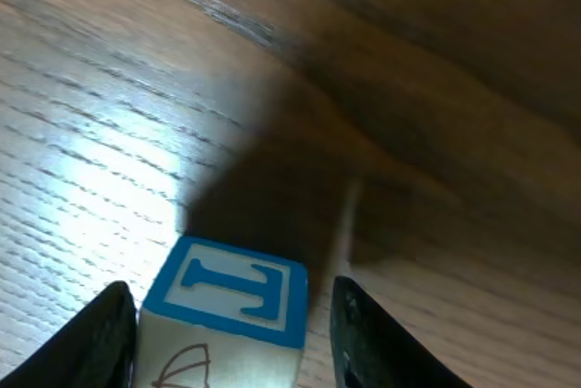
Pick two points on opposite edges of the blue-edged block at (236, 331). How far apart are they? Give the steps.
Actual span ≈ 2.8 cm
Opposite edges: (140, 321), (305, 339)
Span in the image = √((305 − 140)² + (339 − 321)²) = 166 px
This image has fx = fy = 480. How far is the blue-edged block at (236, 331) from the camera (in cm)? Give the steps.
Distance from the camera = focal length × actual span ÷ span in the image = 480 × 2.8 ÷ 166 = 8.1 cm
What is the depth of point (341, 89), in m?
0.097
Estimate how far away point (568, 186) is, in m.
0.094
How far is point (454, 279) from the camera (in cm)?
10.4
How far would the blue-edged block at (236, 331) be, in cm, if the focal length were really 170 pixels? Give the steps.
Distance from the camera = focal length × actual span ÷ span in the image = 170 × 2.8 ÷ 166 = 2.9 cm
